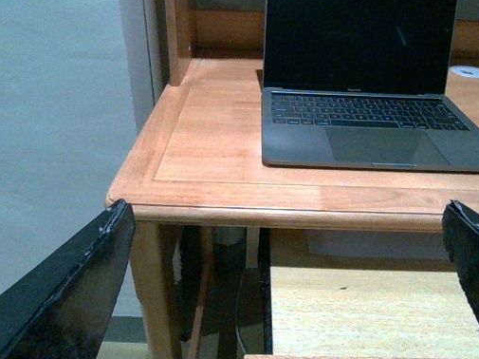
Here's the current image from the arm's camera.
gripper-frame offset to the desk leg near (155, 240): 0.118 m left / 0.231 m down / 0.219 m forward
